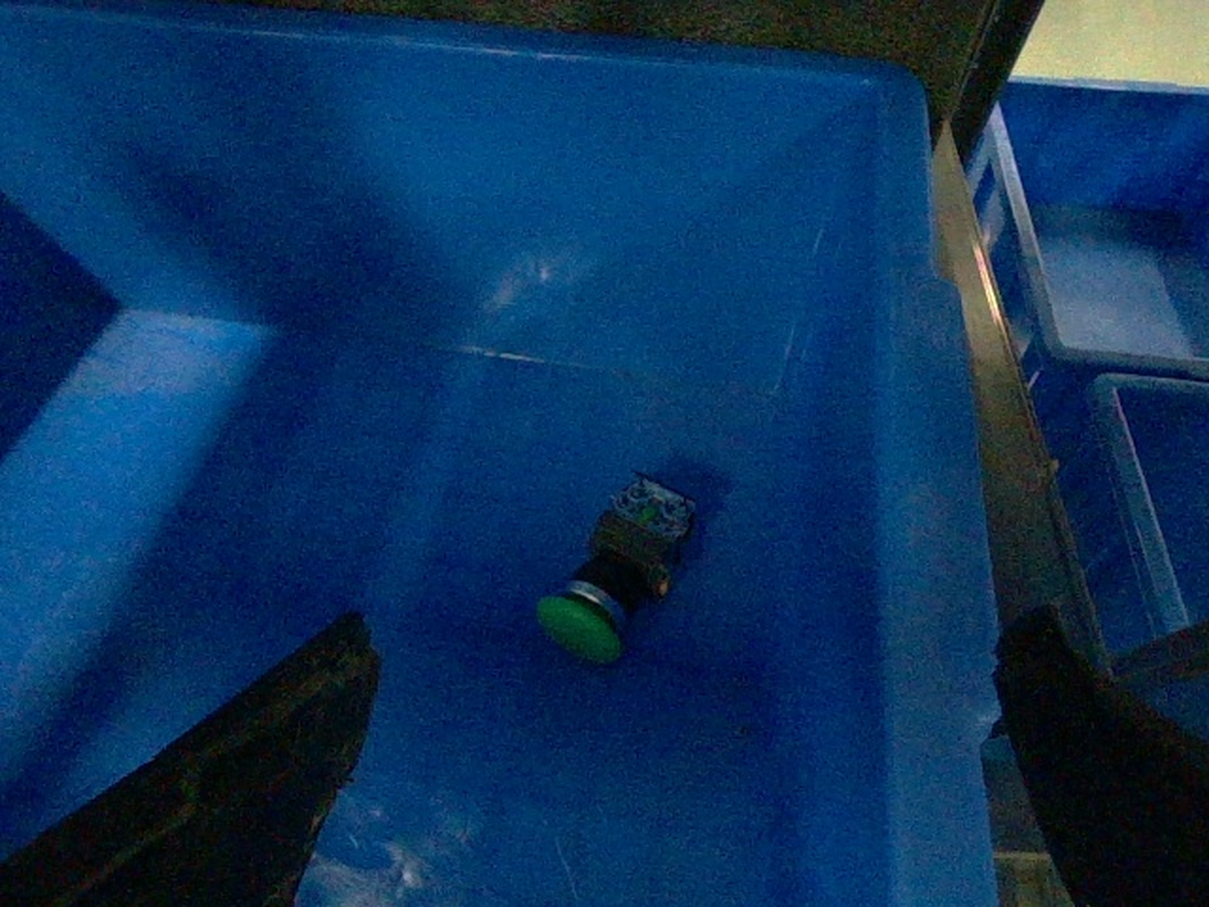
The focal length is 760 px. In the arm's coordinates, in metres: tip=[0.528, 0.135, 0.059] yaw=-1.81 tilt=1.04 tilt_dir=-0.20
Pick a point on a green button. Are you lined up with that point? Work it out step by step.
Green button: pixel (573, 622)
Where the gripper would land if lowered vertically: (682, 800)
Gap right in the image ~ -0.041 m
Gap up in the image ~ 0.061 m
Image right, in the arm's axes = (cos(yaw), sin(yaw)) = (cos(-1.81), sin(-1.81)) = (-0.237, -0.972)
Image up, in the arm's axes = (-sin(yaw), cos(yaw)) = (0.972, -0.237)
Move = gap right * image right + gap up * image up = -0.041 * (-0.237, -0.972) + 0.061 * (0.972, -0.237) = (0.069, 0.025) m
Target = tip + move = (0.528, 0.135) + (0.069, 0.025) = (0.597, 0.160) m
Distance to move = sqrt(0.069**2 + 0.025**2) = 0.073 m
Lined up (within 0.02 m)? 0.073 >= 0.02, so no
